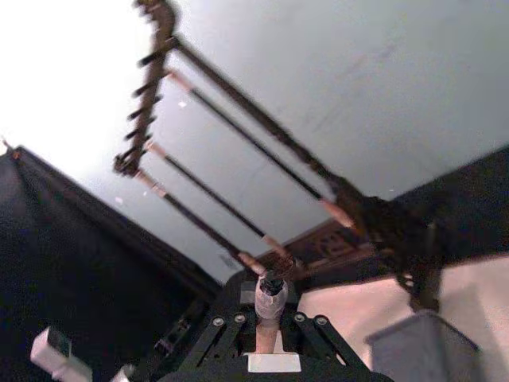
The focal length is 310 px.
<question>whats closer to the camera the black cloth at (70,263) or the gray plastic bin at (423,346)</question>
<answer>gray plastic bin</answer>
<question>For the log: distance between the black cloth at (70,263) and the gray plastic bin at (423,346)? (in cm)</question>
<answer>108.3</answer>
